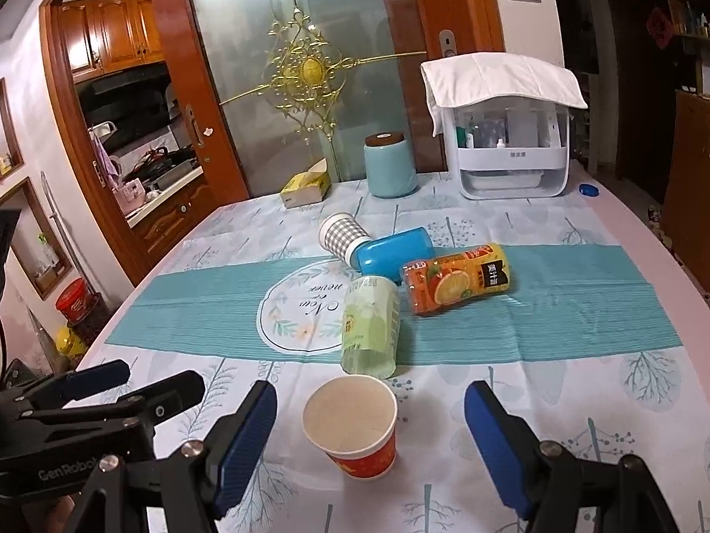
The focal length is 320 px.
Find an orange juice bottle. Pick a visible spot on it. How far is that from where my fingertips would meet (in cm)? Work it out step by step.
Where the fingertips would meet: pixel (372, 388), depth: about 12.9 cm
Orange juice bottle: pixel (447, 279), depth: about 35.0 cm
Forward = object depth - fingertip depth = 35.0 - 12.9 = 22.1 cm
Right of the fingertips: about 8.7 cm
Down from the fingertips: about -6.1 cm
Distance = sqrt(forward^2 + right^2 + down^2) = sqrt(22.1^2 + 8.7^2 + (-6.1)^2) = 24.5 cm
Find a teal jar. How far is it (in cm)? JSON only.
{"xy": [388, 152], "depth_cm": 60.3}
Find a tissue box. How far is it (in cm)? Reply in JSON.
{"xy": [307, 187], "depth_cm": 71.1}
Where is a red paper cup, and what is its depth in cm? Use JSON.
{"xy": [350, 414], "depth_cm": 22.2}
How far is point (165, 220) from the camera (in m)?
1.442
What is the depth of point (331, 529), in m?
0.213
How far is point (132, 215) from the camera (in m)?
1.220
